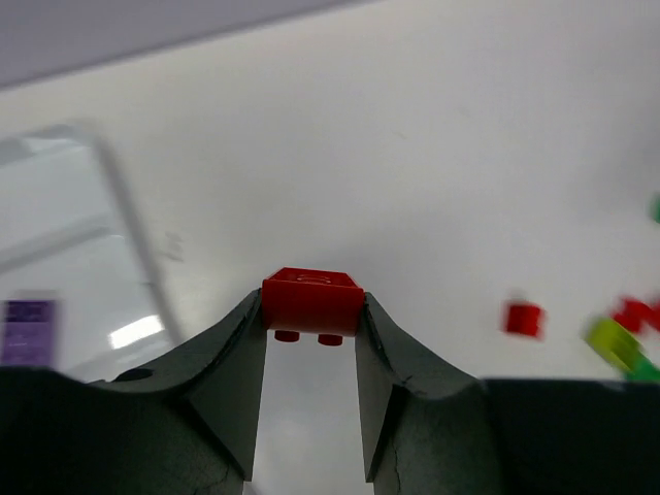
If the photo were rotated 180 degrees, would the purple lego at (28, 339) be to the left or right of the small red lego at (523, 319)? right
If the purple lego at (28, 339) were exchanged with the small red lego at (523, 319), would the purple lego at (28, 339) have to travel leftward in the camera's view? no
